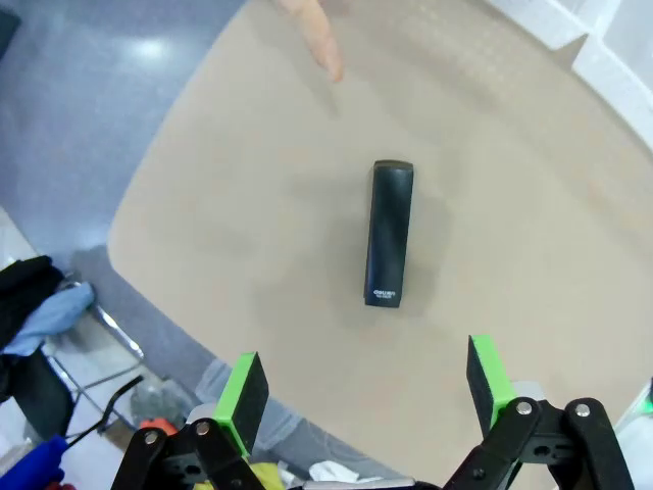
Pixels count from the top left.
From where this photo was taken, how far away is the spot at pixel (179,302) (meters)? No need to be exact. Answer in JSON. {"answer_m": 0.35}
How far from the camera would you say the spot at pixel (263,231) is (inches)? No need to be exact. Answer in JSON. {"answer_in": 13}
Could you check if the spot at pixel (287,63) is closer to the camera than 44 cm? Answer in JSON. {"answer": true}
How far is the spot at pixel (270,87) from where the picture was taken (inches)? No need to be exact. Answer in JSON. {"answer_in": 12}
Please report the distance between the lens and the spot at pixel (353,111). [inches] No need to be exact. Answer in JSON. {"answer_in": 12}
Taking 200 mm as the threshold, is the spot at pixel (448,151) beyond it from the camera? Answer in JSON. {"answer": true}
